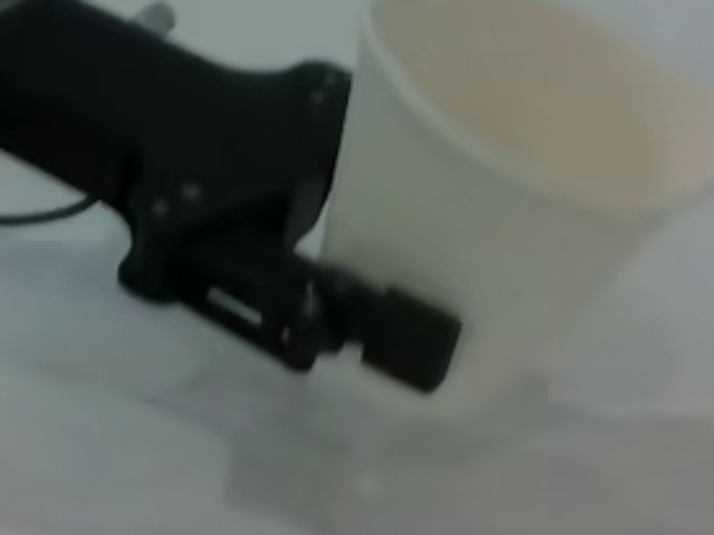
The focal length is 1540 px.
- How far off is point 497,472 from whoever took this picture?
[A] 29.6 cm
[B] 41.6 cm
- B
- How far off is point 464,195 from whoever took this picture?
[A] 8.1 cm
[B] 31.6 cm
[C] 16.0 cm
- B
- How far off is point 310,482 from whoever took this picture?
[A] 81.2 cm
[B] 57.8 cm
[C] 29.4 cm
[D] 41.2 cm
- D
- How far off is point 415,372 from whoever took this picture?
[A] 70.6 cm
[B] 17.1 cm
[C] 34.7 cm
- C
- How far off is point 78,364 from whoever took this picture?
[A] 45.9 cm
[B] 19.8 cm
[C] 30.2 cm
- A
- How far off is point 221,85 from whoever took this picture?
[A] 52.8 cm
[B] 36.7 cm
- B
